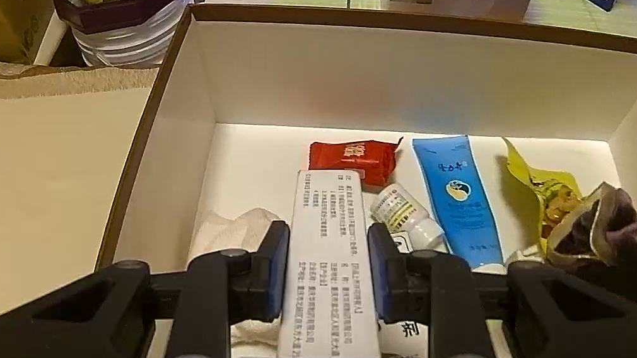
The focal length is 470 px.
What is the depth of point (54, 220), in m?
0.590
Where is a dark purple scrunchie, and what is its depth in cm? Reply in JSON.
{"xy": [621, 239], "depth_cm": 13.7}
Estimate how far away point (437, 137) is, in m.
0.359
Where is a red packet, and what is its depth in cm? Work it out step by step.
Pixel: (352, 157)
Opposite edges: (309, 163), (395, 163)
Span in the image = 395 - 309 = 86 px
Physical span ≈ 6.0 cm
Distance from the camera = focal length × physical span / span in the image = 470 × 6.0 / 86 = 32.8 cm
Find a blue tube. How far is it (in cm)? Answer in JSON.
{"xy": [461, 205], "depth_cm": 31.2}
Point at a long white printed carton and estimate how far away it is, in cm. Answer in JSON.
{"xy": [327, 223], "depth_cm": 13.0}
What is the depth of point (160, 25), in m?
0.925
